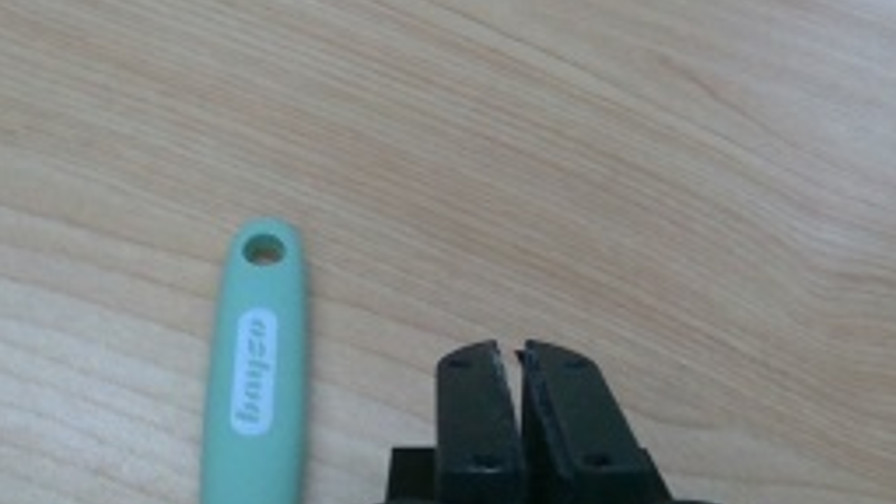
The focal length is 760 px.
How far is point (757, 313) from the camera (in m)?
0.163
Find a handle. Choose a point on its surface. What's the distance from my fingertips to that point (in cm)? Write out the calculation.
Where the fingertips would meet: pixel (507, 400), depth ≈ 11.2 cm
Handle: pixel (257, 393), depth ≈ 13.3 cm
Ahead = object depth - fingertip depth = 13.3 - 11.2 = 2.1 cm
Right of the fingertips ≈ -4.2 cm
Down from the fingertips ≈ 0.0 cm
Distance = √(ahead² + right² + down²) = √(2.1² + (-4.2)² + 0.0²) = 4.7 cm
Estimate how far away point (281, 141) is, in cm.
16.7
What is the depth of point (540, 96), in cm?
18.3
